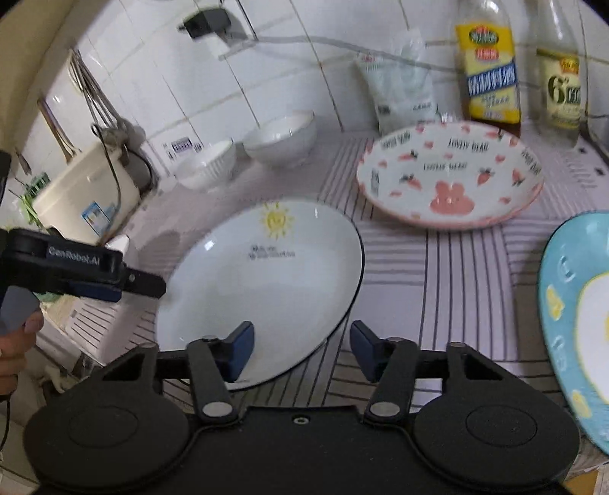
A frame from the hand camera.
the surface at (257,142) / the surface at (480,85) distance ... 34.5 cm
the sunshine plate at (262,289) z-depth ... 26.3 cm
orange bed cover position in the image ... no orange bed cover in this image
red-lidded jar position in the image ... not visible
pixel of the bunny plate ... (449,175)
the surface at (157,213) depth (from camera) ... 52.1 cm
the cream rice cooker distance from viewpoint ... 48.1 cm
